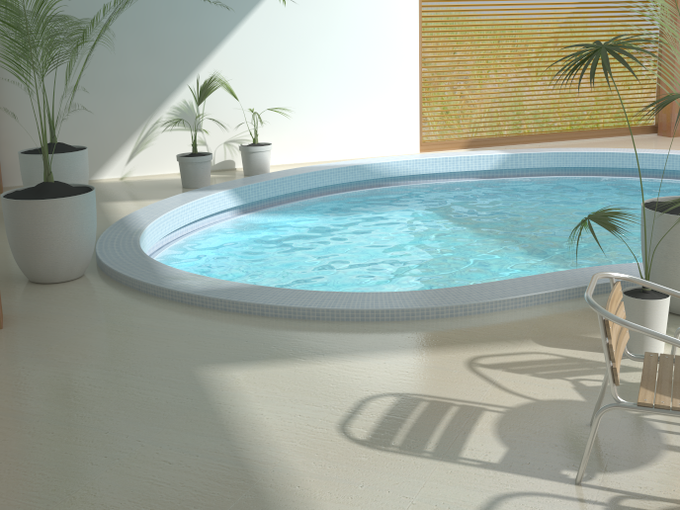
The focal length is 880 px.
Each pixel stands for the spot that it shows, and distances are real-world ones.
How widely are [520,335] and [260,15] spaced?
22.9 ft

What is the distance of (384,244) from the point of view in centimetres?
827

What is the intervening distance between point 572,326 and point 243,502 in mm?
2564

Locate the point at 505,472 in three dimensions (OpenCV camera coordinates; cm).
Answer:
(66, 87, 357)

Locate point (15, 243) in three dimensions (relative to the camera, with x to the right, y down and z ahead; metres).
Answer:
(-2.30, -0.08, 6.20)

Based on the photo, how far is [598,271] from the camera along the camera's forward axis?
19.8 feet

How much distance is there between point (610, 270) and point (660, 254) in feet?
2.71

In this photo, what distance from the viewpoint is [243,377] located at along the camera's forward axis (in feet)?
15.1

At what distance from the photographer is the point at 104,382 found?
4556mm

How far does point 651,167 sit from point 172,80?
242 inches

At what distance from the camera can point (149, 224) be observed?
7.80 metres

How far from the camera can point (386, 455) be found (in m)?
3.74

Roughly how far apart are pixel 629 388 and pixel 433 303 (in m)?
1.42

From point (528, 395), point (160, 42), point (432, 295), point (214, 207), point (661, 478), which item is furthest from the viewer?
point (160, 42)

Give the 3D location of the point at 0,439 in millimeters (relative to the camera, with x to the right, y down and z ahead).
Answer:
(-1521, 824, 3963)

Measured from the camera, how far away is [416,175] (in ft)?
37.2

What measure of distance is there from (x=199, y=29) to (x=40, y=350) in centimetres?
646

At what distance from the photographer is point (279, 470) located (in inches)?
143

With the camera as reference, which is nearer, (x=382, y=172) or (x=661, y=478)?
(x=661, y=478)

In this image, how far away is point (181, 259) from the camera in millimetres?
7918

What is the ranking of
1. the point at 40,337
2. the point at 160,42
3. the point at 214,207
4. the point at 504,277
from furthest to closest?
1. the point at 160,42
2. the point at 214,207
3. the point at 504,277
4. the point at 40,337
